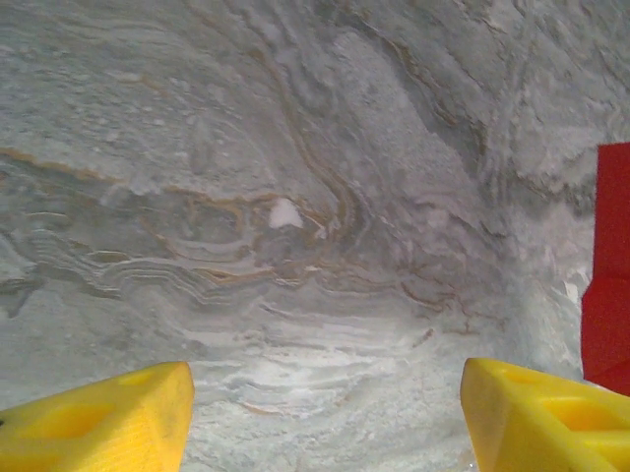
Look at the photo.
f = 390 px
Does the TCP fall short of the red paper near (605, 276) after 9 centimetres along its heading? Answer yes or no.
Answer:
Yes.
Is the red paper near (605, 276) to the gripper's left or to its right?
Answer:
Right.
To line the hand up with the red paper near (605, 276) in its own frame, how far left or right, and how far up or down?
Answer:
Right 21.7 centimetres, down 8.3 centimetres.
